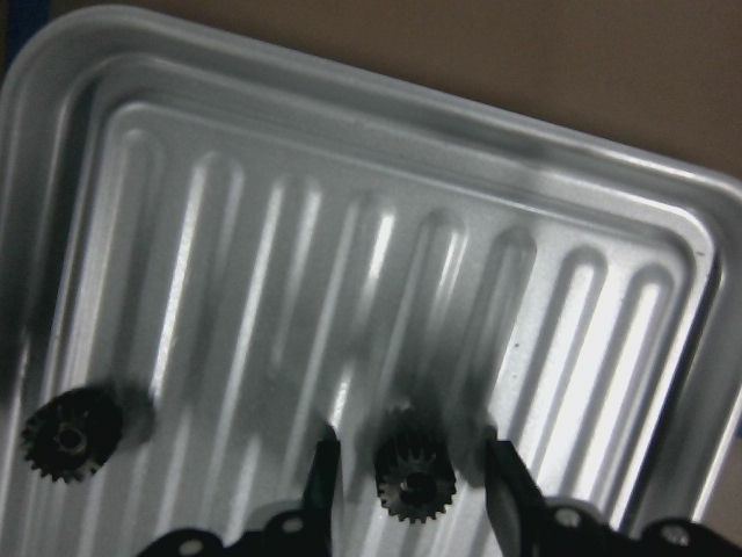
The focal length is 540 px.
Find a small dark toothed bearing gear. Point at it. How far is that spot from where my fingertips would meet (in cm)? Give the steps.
Where the fingertips would meet: at (413, 472), depth ≈ 16.0 cm
Small dark toothed bearing gear: at (71, 435), depth ≈ 13.6 cm
Ahead = object depth - fingertip depth = 13.6 - 16.0 = -2.4 cm
Right of the fingertips ≈ -8.8 cm
Down from the fingertips ≈ -1.8 cm
Total distance = √(ahead² + right² + down²) = √((-2.4)² + (-8.8)² + (-1.8)²) = 9.3 cm
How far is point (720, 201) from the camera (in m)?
0.141
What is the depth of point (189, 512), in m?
0.153
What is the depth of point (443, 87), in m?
0.139
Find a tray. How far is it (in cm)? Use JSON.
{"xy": [282, 243], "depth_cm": 14.2}
